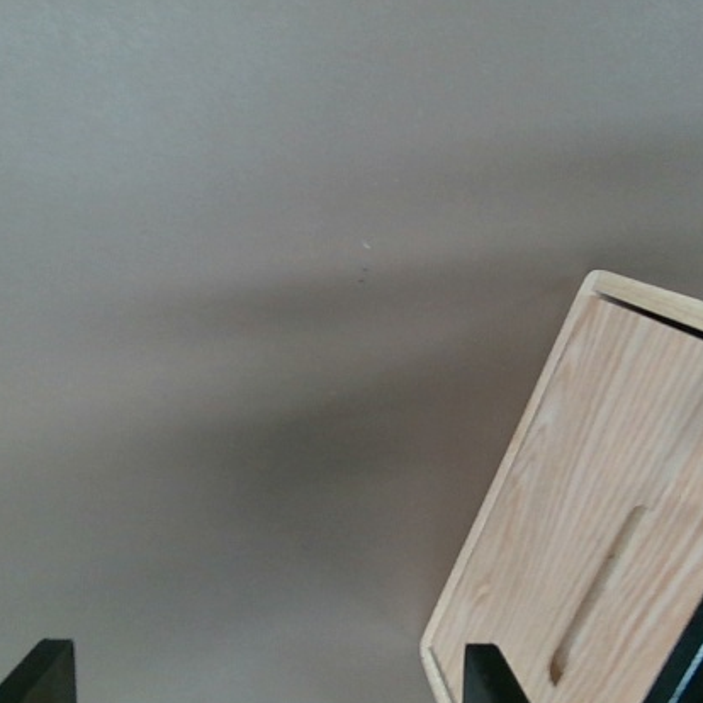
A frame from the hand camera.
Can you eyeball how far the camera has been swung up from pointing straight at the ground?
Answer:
20 degrees
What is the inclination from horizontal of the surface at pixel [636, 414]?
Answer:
86 degrees
